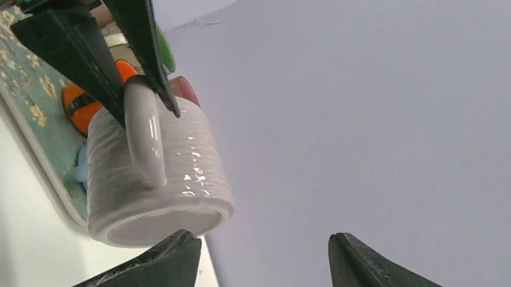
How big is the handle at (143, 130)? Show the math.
Real size ≈ 6.2 cm
Endpoints: (138, 75), (149, 187)
Size in the image = √((149 - 138)² + (187 - 75)²) = 113 px
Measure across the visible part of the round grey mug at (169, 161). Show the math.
Real size ≈ 7.9 cm
Endpoints: (87, 161), (220, 161)
Size in the image = 220 - 87 = 133 px
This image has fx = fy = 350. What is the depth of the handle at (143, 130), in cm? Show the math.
Depth = focal length · real size / size in the image = 350 · 6.2 / 113 = 19.2 cm
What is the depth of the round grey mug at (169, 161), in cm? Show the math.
Depth = focal length · real size / size in the image = 350 · 7.9 / 133 = 20.8 cm
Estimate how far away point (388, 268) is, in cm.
10.0
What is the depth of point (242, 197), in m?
0.779
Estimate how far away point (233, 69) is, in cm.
81.6
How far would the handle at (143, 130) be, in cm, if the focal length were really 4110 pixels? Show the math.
Depth = focal length · real size / size in the image = 4110 · 6.2 / 113 = 225.5 cm
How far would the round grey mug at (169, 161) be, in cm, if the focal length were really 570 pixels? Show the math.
Depth = focal length · real size / size in the image = 570 · 7.9 / 133 = 33.9 cm
